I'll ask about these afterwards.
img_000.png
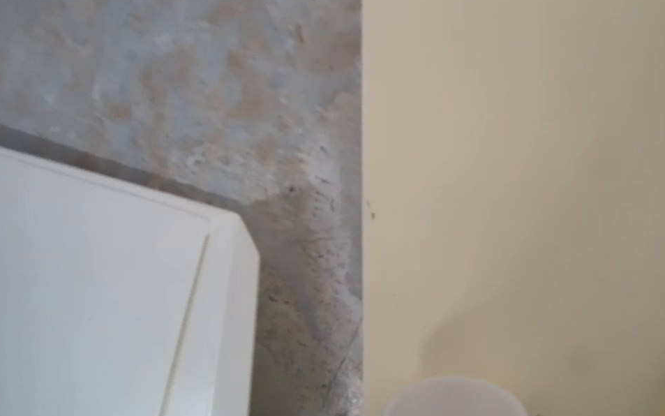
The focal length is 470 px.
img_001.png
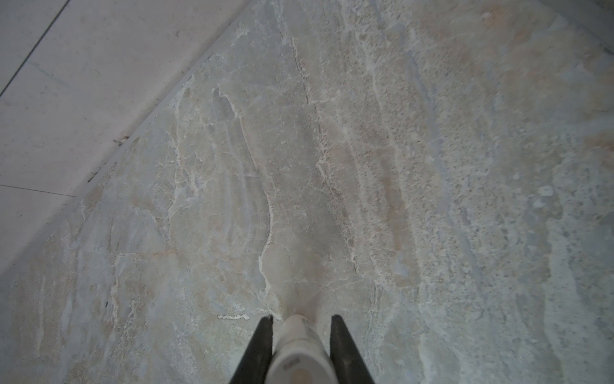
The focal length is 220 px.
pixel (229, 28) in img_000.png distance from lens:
94 millimeters
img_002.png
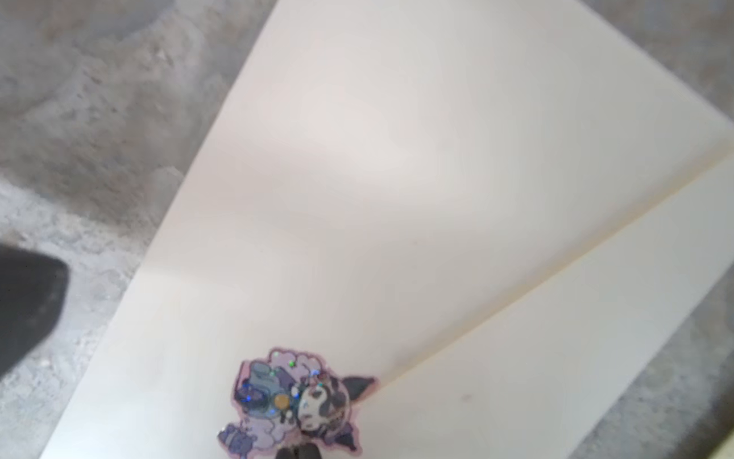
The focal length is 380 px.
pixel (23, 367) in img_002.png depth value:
78 millimeters
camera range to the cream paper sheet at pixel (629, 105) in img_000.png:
71 millimeters
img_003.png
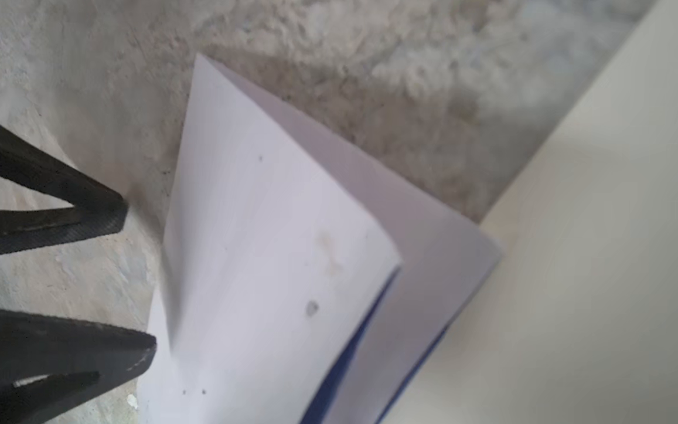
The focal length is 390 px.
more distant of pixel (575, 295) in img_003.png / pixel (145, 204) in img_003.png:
pixel (145, 204) in img_003.png
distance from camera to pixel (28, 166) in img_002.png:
74 millimeters
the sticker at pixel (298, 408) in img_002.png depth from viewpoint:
91 millimeters
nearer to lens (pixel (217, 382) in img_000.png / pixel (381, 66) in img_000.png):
pixel (381, 66) in img_000.png
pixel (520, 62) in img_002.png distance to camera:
90 millimeters
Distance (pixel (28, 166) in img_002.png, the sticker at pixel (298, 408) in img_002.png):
83 millimeters
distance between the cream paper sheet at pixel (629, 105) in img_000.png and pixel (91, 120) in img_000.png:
102 millimeters
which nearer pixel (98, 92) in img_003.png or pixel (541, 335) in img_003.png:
pixel (541, 335) in img_003.png
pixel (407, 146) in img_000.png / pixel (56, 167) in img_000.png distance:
73 millimeters
